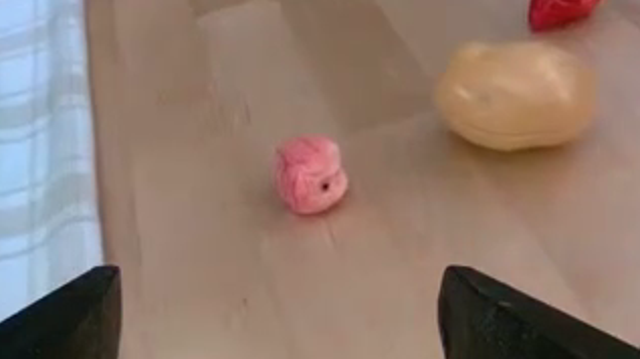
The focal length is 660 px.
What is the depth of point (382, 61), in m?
0.311
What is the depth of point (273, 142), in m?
0.289
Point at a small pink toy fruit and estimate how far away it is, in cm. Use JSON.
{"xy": [311, 184], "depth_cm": 24.6}
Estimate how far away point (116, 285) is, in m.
0.103
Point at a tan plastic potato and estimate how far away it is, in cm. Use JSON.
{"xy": [513, 87], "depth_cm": 23.3}
